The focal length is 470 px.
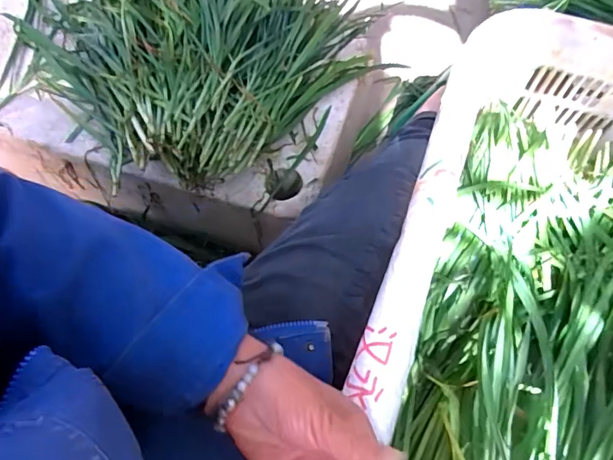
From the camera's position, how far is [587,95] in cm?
54.1

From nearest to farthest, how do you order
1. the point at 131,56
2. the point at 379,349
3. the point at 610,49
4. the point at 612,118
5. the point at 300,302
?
the point at 379,349, the point at 300,302, the point at 610,49, the point at 612,118, the point at 131,56

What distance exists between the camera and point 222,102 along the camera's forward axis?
0.57 m

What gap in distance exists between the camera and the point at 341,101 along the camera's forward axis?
2.252ft

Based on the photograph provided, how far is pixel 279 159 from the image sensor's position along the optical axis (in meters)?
0.64

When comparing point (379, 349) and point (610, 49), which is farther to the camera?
point (610, 49)

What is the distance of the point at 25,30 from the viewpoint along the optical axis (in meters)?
0.71

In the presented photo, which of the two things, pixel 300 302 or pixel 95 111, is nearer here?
pixel 300 302

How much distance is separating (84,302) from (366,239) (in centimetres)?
23.6

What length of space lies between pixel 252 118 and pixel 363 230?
0.24 metres

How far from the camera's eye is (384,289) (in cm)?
39.8

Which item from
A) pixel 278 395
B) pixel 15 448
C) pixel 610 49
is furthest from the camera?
pixel 610 49

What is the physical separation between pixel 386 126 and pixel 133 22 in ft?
1.46

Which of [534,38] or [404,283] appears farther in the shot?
[534,38]

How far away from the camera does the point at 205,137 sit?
0.58 metres

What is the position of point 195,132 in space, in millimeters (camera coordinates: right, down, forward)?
(-131, -117, 580)

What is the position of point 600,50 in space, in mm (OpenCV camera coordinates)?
(305, -185, 480)

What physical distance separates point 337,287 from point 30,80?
55.8cm

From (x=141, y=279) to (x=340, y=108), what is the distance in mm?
455

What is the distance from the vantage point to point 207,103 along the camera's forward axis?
1.859 feet

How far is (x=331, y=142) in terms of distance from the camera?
25.86 inches

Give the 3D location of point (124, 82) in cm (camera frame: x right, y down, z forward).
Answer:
(-22.4, -18.2, 60.6)

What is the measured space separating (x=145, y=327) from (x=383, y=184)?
264mm
